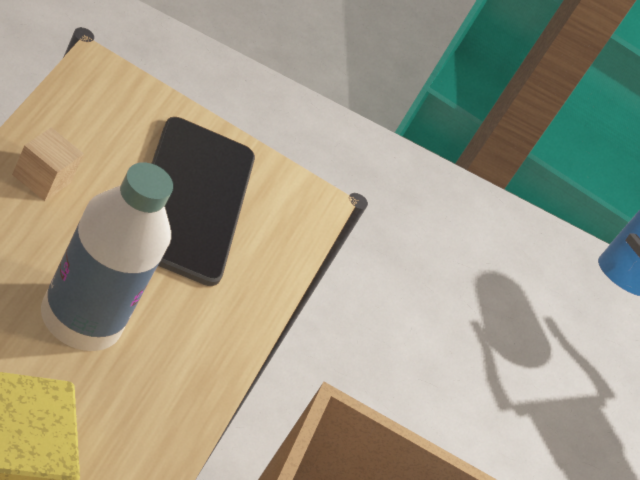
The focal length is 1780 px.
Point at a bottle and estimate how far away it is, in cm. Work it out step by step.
Location: (109, 260)
Opposite edges: (73, 236), (152, 275)
Apparent size = √((152 - 73)² + (275 - 236)²) = 88 px
True size ≈ 5.5 cm
Depth = focal length · true size / apparent size = 1780 · 5.5 / 88 = 111.2 cm
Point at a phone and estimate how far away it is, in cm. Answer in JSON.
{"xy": [201, 197], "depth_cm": 129.2}
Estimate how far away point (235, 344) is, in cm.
122.2
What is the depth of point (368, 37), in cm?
343.1
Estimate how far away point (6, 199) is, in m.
1.225
